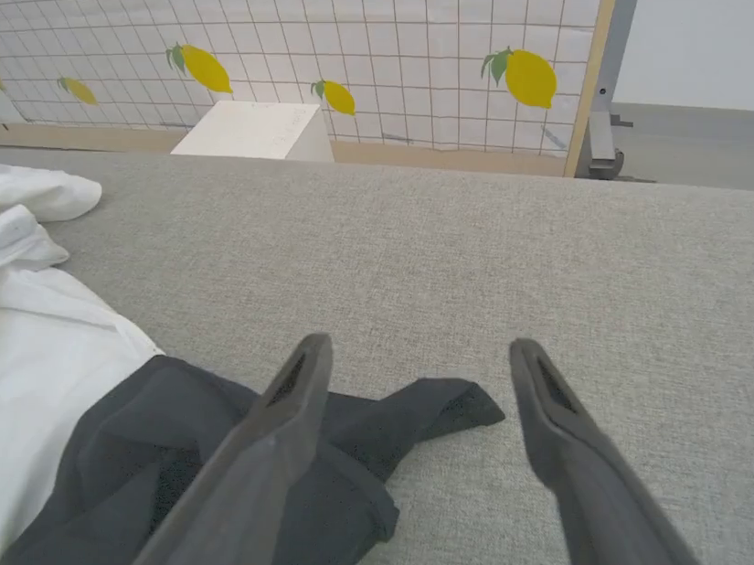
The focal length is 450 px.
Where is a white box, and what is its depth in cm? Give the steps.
Location: (249, 131)
Endpoints: (194, 127), (326, 133)
Span in the image = √((326 − 194)² + (133 − 127)²) = 132 px
True span ≈ 24.2 cm
Depth = focal length × true span ÷ span in the image = 450 × 24.2 ÷ 132 = 82.5 cm
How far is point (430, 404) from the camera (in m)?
0.189
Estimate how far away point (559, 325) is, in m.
0.230
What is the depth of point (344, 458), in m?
0.175
